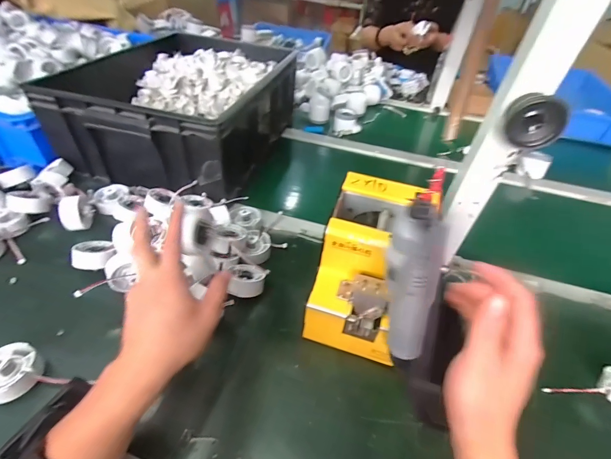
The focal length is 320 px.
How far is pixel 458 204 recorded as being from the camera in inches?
16.87

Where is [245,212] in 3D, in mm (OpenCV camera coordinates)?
(-100, -29, 531)

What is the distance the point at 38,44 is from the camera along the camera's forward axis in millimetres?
739

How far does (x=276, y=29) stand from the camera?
1.79 metres

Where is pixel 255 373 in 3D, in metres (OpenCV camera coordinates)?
(-0.060, 0.171, 0.376)

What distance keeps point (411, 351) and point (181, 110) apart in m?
0.66

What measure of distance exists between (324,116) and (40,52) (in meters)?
0.68

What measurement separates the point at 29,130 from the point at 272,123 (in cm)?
45.3

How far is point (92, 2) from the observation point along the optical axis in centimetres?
109.0

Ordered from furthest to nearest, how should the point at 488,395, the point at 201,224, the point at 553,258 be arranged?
the point at 553,258
the point at 201,224
the point at 488,395

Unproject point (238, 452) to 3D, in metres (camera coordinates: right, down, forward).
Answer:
(-0.067, 0.220, 0.312)

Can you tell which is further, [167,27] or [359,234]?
[167,27]

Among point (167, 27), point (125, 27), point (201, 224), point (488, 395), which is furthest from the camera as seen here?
point (167, 27)

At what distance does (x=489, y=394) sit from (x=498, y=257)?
979 mm

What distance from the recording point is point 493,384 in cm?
22.6

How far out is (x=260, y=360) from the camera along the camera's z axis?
1.275ft

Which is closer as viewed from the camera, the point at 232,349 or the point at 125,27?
the point at 232,349

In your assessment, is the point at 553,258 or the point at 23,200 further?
the point at 553,258

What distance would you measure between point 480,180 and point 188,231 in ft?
1.18

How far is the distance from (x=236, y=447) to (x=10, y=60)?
0.96m

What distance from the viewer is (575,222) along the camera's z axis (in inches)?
36.39

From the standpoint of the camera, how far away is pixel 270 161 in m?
0.82

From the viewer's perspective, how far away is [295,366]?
15.02 inches
